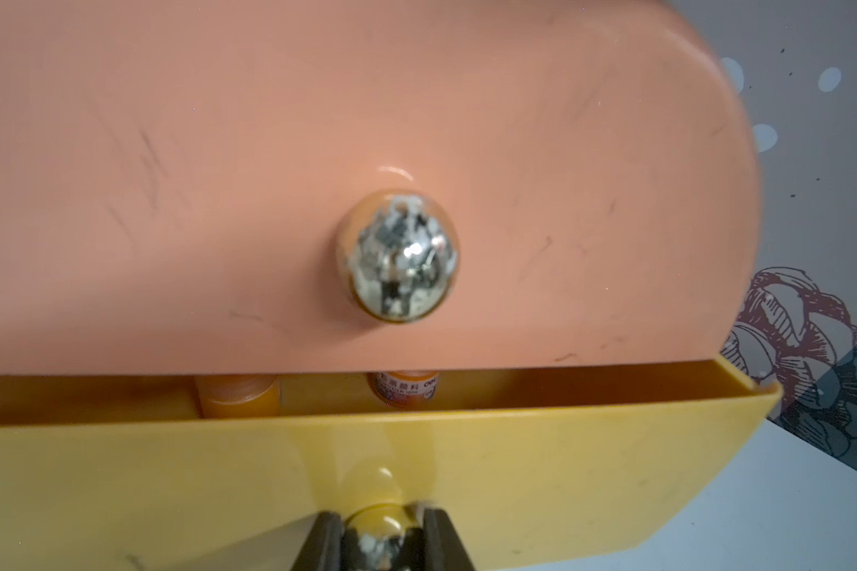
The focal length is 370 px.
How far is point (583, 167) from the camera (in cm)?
7.0
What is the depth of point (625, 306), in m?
0.09
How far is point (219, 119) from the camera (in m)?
0.06
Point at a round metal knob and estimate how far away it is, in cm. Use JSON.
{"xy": [395, 242], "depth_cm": 5.9}
